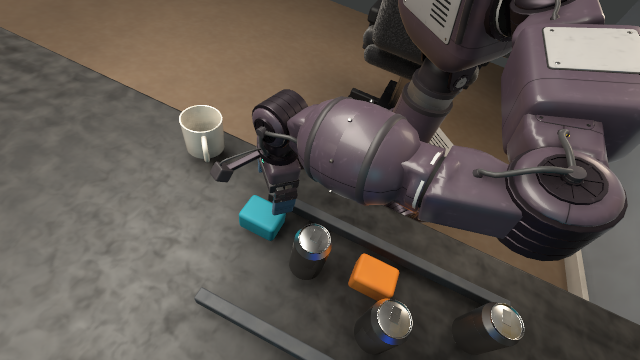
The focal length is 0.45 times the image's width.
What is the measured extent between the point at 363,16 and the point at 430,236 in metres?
3.04

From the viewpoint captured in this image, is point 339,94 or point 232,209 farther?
point 339,94

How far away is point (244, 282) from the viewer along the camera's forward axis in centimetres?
55.5

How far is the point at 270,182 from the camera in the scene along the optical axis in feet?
1.62

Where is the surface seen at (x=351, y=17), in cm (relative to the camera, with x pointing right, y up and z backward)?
(32.0, 165.0, -304.4)

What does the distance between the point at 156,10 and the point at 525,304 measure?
3.05 meters

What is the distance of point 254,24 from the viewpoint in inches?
102.94

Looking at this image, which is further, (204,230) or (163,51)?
(163,51)

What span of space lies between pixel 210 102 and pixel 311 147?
176.6 cm

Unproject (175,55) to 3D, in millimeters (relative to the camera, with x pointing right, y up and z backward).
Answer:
(-1037, 893, -2151)

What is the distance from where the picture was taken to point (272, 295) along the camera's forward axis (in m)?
0.55

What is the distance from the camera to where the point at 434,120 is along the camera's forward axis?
0.92m

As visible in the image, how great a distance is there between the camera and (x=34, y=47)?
839 millimetres

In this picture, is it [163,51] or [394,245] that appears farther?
[163,51]

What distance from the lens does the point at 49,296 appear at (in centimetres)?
48.7

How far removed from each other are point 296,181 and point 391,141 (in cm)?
22.6

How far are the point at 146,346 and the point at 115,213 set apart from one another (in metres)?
0.26

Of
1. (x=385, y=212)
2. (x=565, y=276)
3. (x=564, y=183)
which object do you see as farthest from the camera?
(x=565, y=276)

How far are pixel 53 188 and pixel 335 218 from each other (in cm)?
57.1

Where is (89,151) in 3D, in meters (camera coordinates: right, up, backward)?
(-0.512, 0.063, -0.666)

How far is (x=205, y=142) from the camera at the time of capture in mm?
639

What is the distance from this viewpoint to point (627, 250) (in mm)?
1370

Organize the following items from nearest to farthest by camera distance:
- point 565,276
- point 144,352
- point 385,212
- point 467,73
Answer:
point 144,352, point 385,212, point 467,73, point 565,276
